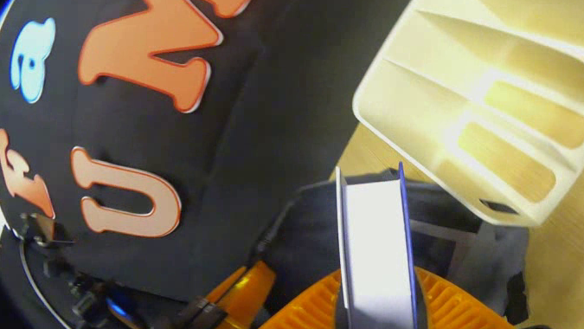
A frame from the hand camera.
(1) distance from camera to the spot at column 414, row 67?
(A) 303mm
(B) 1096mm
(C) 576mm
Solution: A
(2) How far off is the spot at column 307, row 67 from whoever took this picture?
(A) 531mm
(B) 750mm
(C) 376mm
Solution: A
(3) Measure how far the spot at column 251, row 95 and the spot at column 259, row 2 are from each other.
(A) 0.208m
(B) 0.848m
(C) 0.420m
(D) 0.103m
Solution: A
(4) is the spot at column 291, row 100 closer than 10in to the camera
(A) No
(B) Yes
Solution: A
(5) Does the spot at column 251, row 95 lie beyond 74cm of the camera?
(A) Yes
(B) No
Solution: B
